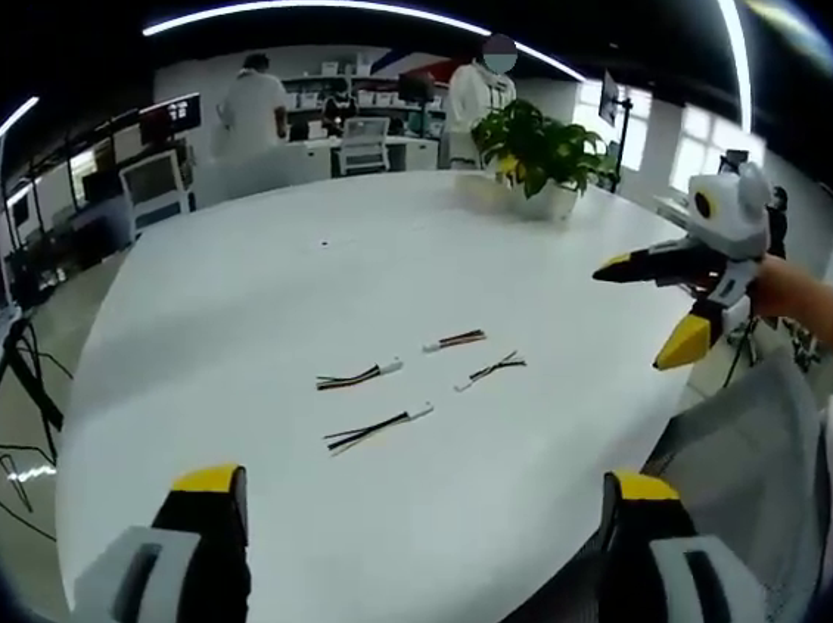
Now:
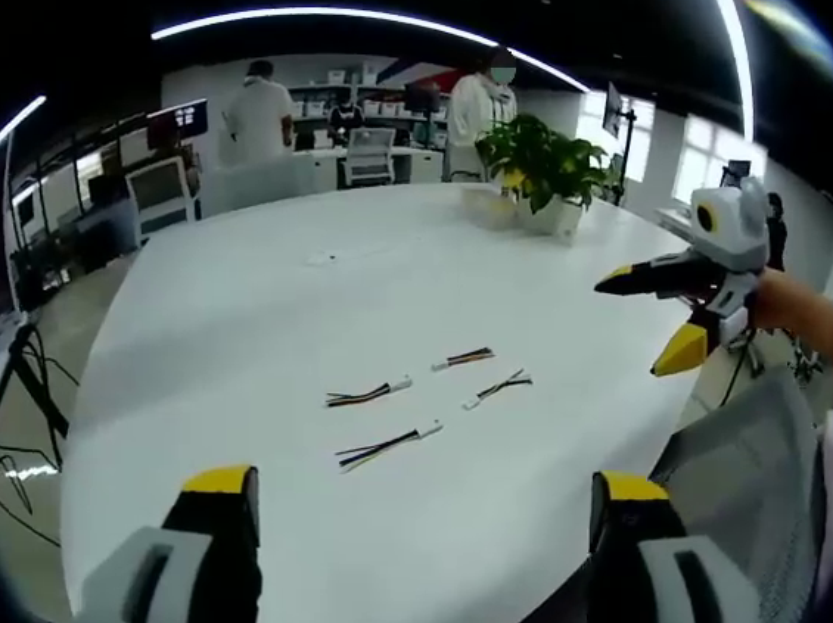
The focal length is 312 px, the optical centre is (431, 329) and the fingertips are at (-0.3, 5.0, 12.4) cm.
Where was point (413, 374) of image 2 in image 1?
[403, 356]
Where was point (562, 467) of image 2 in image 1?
[558, 454]
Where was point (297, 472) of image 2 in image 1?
[285, 457]
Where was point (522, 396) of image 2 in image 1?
[516, 379]
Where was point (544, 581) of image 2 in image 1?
[543, 570]
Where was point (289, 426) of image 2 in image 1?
[279, 411]
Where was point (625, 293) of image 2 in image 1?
[623, 281]
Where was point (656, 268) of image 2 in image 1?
[654, 255]
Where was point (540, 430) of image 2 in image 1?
[534, 414]
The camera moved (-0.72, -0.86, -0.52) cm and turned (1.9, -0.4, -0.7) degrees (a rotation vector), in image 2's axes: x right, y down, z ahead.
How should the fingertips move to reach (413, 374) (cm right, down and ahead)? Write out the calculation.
In image 1: (403, 356)
Lens distortion: small
Without the rotation = (403, 356) rotated by (-1.9, 0.4, 0.7) degrees = (405, 366)
Disparity in x = 405 - 413 = -8 px, too small to triangulate
Depth by eye ~ 33.8 cm
Right of the camera = (x - centre x) * depth / focal length = (413 - 431) * 33.8 / 312 = -1.9 cm
Down from the camera = (y - centre y) * depth / focal length = (374 - 329) * 33.8 / 312 = 4.9 cm
Offset = (right, down, depth) - fingertips = (-1.9, 4.9, 33.8) - (-0.3, 5.0, 12.4) = (-1.6, -0.1, 21.4) cm
Would the fingertips close on that exact spot? no
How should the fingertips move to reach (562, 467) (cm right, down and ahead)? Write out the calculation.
In image 1: (558, 454)
Lens distortion: too large to triangulate
Depth by eye ~ 25.2 cm
Right of the camera ~ 12.3 cm
Down from the camera ~ 12.9 cm
Offset = (right, down, depth) - fingertips = (12.3, 12.9, 25.2) - (-0.3, 5.0, 12.4) = (12.6, 7.9, 12.8) cm
Would the fingertips close on that exact spot? no
